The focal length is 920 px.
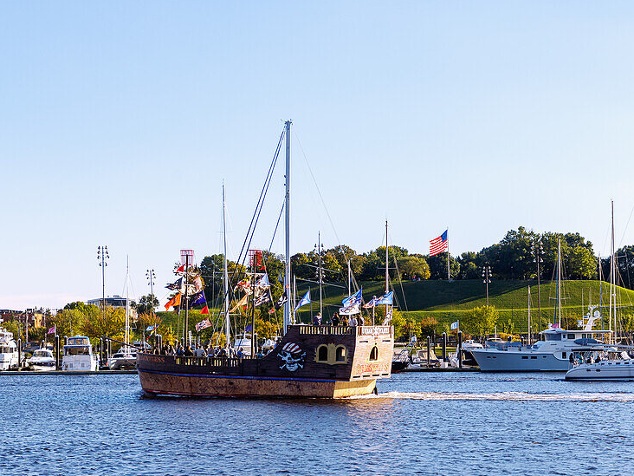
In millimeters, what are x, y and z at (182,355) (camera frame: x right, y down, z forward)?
(-10805, 9467, 73729)

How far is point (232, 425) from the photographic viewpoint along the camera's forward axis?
5441 cm

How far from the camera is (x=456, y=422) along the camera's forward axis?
57.1 metres

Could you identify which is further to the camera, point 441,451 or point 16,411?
point 16,411

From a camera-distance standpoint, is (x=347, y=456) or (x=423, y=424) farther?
(x=423, y=424)

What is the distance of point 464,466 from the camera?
3923cm

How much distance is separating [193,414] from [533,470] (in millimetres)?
29338

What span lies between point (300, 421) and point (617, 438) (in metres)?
18.1

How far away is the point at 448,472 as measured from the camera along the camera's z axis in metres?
37.7

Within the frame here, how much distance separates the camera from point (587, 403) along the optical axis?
69398mm

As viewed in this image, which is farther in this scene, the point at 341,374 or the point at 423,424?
the point at 341,374

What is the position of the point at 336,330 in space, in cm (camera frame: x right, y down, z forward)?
(140, 671, 6659)

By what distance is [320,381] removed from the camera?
67003mm

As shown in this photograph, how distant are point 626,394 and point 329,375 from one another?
89.1 ft

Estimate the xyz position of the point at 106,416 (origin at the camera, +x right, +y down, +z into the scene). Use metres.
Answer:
(-14.54, 12.32, 63.15)

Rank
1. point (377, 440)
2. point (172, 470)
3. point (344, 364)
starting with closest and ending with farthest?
point (172, 470) < point (377, 440) < point (344, 364)

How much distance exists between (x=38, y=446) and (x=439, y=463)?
2137 centimetres

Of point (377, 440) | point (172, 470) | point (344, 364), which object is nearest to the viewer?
point (172, 470)

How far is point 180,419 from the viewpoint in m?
58.9

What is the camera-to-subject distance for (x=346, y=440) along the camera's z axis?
47695mm

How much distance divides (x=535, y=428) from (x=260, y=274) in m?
30.2

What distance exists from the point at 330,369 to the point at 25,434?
22.6 m

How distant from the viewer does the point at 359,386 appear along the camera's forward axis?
228ft
